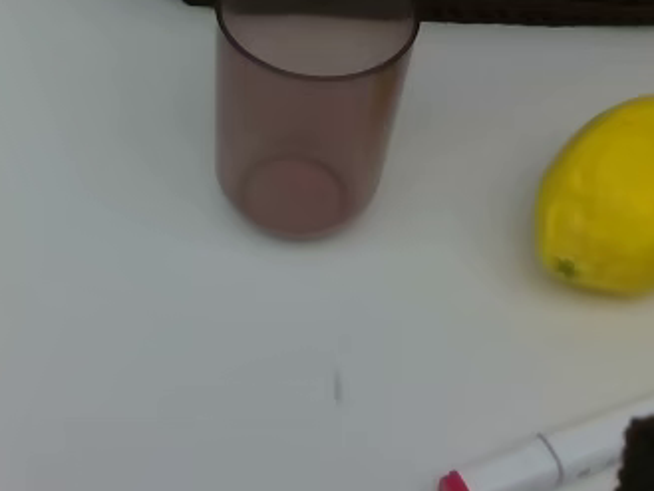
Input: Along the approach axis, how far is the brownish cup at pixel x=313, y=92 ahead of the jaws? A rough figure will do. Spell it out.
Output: twenty-six centimetres
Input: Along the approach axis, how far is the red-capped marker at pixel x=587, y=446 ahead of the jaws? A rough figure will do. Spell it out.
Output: twenty-two centimetres
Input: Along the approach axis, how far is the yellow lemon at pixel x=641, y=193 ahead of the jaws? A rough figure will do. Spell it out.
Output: twenty-seven centimetres
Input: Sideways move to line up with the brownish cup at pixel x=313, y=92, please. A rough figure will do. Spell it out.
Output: right by three centimetres
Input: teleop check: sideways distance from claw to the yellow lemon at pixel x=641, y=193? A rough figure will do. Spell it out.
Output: right by fourteen centimetres
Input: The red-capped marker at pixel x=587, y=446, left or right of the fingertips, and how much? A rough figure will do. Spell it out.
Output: right by twelve centimetres
